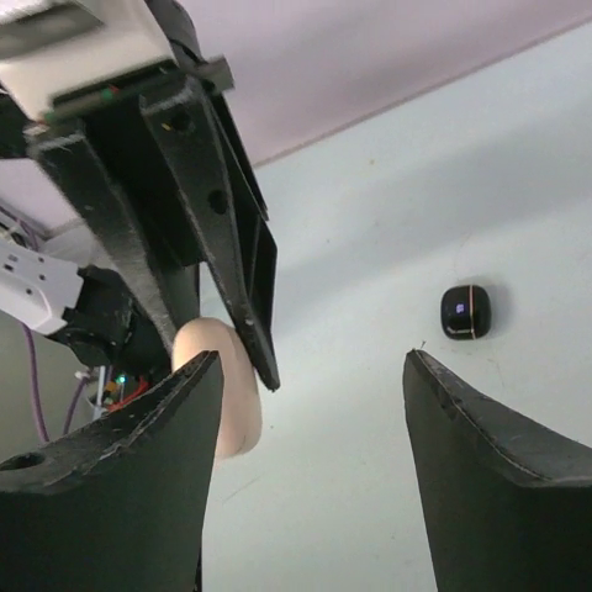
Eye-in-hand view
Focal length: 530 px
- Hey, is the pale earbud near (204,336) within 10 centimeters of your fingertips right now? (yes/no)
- yes
